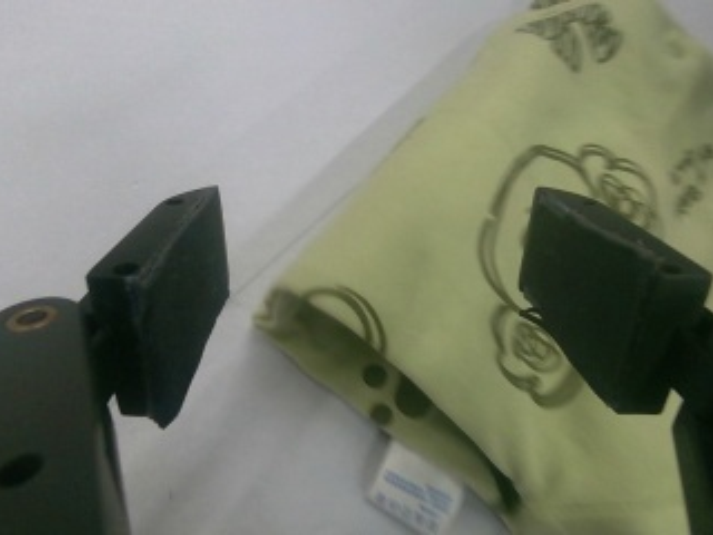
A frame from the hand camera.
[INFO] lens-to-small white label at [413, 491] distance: 5.9 in
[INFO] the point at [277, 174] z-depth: 7.2 in
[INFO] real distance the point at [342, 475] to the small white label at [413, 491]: 0.9 in
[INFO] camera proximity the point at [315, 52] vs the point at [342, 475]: the point at [342, 475]
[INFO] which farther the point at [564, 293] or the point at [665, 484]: the point at [665, 484]
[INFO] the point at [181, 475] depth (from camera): 5.4 in
